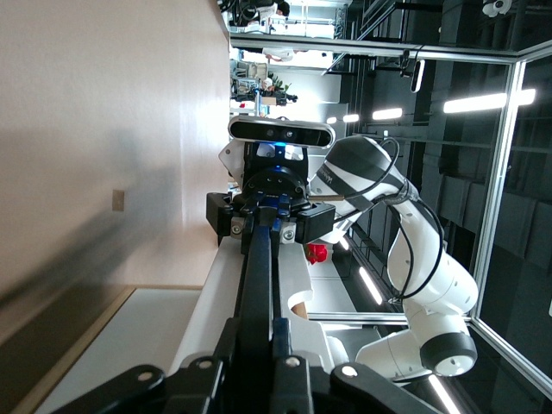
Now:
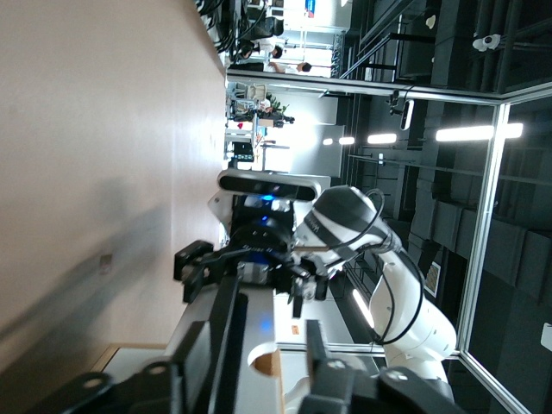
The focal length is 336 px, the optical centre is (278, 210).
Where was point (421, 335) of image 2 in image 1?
[441, 287]
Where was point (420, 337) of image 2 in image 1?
[440, 290]
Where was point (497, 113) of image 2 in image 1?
[512, 72]
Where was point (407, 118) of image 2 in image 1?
[418, 79]
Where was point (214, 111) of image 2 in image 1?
[219, 77]
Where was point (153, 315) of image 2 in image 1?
[168, 270]
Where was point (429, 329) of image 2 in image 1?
[449, 281]
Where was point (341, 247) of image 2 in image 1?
[356, 196]
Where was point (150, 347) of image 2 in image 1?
[168, 290]
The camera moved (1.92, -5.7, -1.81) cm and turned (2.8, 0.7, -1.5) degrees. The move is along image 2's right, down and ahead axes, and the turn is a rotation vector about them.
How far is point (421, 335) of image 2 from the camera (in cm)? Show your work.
Same point in image 1: (441, 287)
Lens distortion: small
With the camera's turn undone = (441, 287) rotated by (-2.8, -0.7, 1.5) degrees = (436, 308)
Parallax in y = 308 - 335 = -27 px
Pixels from centre = 308 - 210 = 98 px
Depth = (focal length * move down - pixels from centre * move ahead) / parallax = (336 * (-5.7) - 98 * (-1.81)) / (-27) = (-1915.2 - (-177.38)) / (-27) = -1737.82 / (-27) = 64.4 cm
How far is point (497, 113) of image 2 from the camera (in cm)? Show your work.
Same point in image 1: (512, 72)
Lens distortion: small
With the camera's turn undone = (512, 72) rotated by (-2.8, -0.7, 1.5) degrees = (505, 98)
Parallax in y = 98 - 113 = -15 px
Pixels from centre = 98 - 210 = -112 px
Depth = (focal length * move down - pixels from centre * move ahead) / parallax = (336 * (-5.7) - (-112) * (-1.81)) / (-15) = (-1915.2 - 202.72) / (-15) = -2117.92 / (-15) = 141.2 cm
